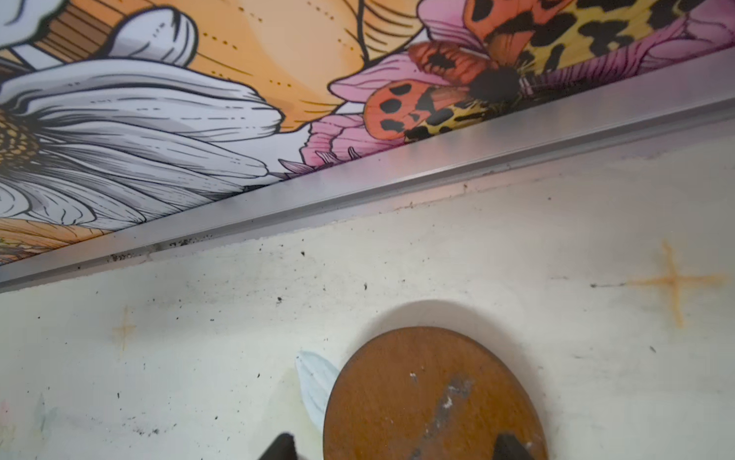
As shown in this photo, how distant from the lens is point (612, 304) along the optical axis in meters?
0.129

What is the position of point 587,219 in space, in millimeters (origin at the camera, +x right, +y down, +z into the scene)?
(98, -4, 140)

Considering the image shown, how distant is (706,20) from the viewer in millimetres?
133

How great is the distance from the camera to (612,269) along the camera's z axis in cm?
13.2

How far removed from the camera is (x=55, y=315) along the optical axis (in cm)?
36.4

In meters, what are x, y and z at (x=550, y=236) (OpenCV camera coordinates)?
(0.085, 0.003, 0.146)

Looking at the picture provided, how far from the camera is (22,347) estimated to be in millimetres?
389

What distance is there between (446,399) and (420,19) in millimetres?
149

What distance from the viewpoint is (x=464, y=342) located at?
14.6 cm

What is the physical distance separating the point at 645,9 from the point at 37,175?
35.0 cm

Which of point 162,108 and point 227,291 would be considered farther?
point 227,291

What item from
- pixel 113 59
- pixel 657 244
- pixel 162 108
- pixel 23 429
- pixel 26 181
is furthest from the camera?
pixel 23 429

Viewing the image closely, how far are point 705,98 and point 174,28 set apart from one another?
22.0cm

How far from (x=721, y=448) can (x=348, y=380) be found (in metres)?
0.154

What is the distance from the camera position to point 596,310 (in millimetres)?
131

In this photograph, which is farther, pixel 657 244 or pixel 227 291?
pixel 227 291

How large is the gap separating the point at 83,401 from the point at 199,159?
0.823ft

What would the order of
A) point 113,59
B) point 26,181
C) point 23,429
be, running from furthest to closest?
point 23,429 → point 26,181 → point 113,59

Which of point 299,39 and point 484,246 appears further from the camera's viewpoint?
point 484,246

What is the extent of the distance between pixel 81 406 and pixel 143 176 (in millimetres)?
217

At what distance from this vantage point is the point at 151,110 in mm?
181

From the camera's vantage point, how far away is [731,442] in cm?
10.2

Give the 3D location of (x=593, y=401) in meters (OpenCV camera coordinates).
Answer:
(0.094, 0.067, 0.125)
